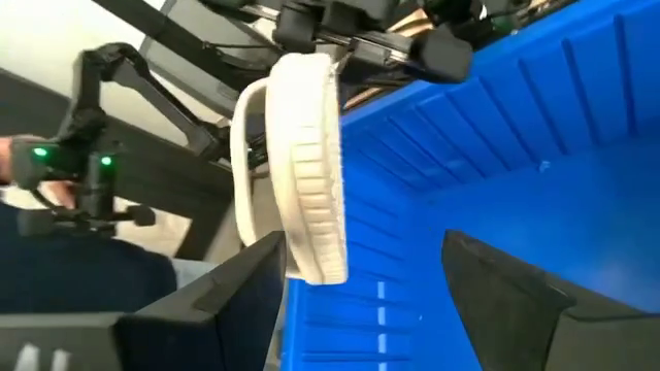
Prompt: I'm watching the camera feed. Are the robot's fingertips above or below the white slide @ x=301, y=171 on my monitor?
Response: The robot's fingertips appear below the white slide @ x=301, y=171 in the image.

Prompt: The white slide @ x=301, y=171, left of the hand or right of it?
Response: Pretty sure it's left.

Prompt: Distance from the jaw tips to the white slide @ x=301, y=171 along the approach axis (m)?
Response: Looks like 0.008 metres.

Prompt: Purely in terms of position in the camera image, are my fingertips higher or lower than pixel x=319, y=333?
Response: In the camera image, the fingertips appear higher than pixel x=319, y=333.

